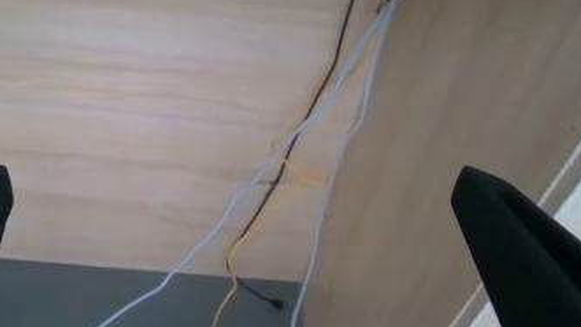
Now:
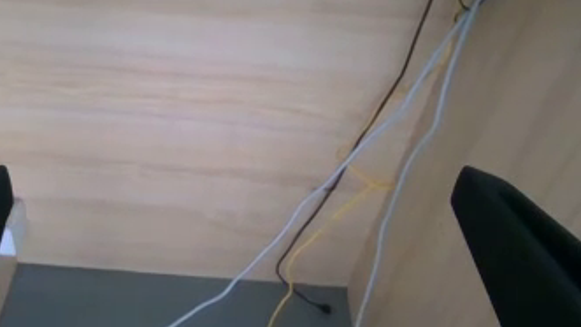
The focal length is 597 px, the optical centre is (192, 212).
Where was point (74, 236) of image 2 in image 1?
[25, 229]
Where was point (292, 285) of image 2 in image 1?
[236, 279]
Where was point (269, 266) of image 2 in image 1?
[215, 260]
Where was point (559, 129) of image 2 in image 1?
[457, 118]
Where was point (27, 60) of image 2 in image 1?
out of view
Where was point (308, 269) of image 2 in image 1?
[252, 263]
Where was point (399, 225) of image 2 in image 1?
[338, 219]
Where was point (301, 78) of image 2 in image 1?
[234, 71]
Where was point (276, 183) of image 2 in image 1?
[219, 177]
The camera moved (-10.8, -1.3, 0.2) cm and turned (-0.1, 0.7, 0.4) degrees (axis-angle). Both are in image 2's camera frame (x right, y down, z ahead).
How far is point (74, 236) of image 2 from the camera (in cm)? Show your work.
Same point in image 1: (25, 229)
Lens distortion: small
Corrected for the turn = (25, 229) rotated by (0.1, -0.7, -0.4) degrees = (17, 229)
Disparity in x = 17 - 74 = -57 px
Pixels from centre = 17 - 192 = -175 px
Depth = (focal length · move right - pixels from centre · move ahead) / disparity = (597 · (-10.8) - (-175) · 0.2) / (-57) = (-6447.6 - (-35)) / (-57) = -6412.6 / (-57) = 112.5 cm
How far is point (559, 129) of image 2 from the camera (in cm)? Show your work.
Same point in image 1: (457, 118)
Lens distortion: small
Corrected for the turn = (457, 118) rotated by (0.1, -0.7, -0.4) degrees = (448, 116)
Disparity in x = 448 - 559 = -111 px
Pixels from centre = 448 - 192 = 256 px
Depth = (focal length · move right - pixels from centre · move ahead) / disparity = (597 · (-10.8) - 256 · 0.2) / (-111) = (-6447.6 - 51.2) / (-111) = -6498.8 / (-111) = 58.5 cm
